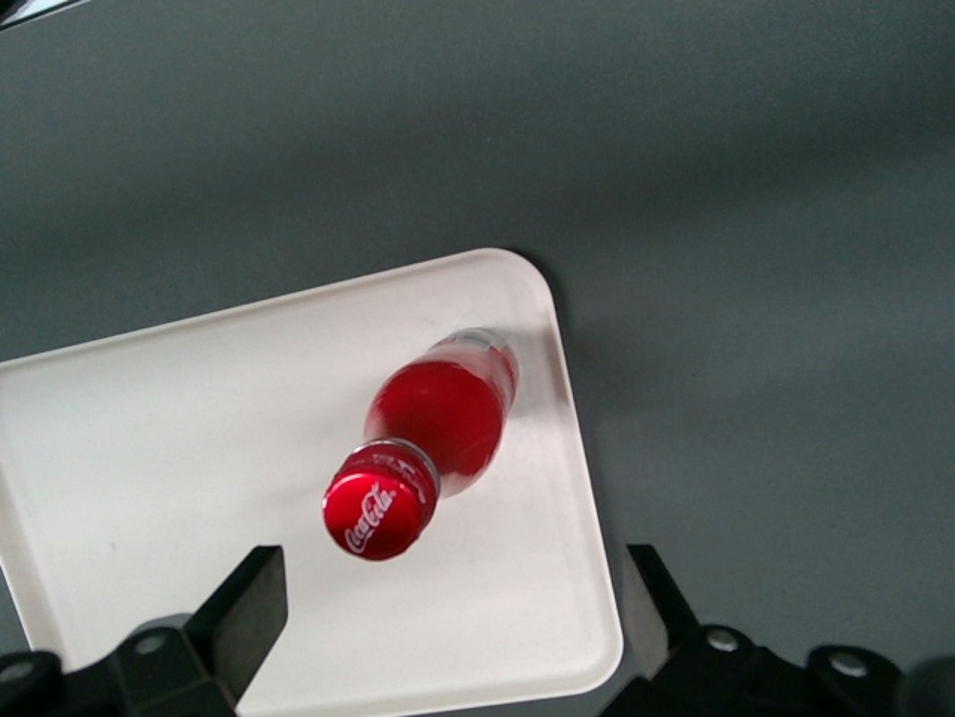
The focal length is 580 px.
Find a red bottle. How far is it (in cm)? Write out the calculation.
Pixel: (436, 418)
Endpoints: (367, 415), (481, 473)
Size in pixels = √((481 - 367)² + (473 - 415)²) = 128 px
Physical size ≈ 4.5 cm
Distance = focal length × physical size / size in pixels = 580 × 4.5 / 128 = 20.4 cm
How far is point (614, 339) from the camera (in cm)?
30.8
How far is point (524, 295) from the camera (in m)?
0.307
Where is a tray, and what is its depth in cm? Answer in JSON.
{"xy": [167, 448], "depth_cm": 34.3}
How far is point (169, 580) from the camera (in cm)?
35.9
